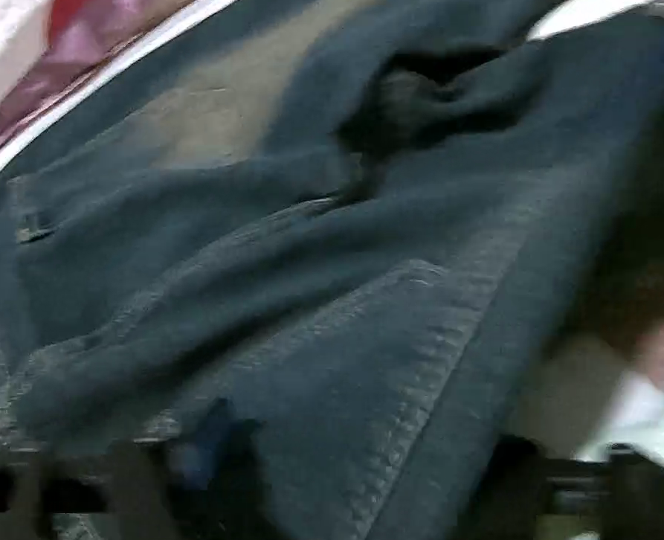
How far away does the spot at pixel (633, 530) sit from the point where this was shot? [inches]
Approximately 2.4 in
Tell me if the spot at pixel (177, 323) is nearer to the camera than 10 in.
Yes
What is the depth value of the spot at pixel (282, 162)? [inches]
Approximately 9.5 in
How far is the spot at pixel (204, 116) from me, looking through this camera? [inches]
Approximately 12.2 in
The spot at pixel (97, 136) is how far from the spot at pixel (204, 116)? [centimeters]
Approximately 8.9 cm
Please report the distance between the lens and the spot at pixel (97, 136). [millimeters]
Approximately 341 mm
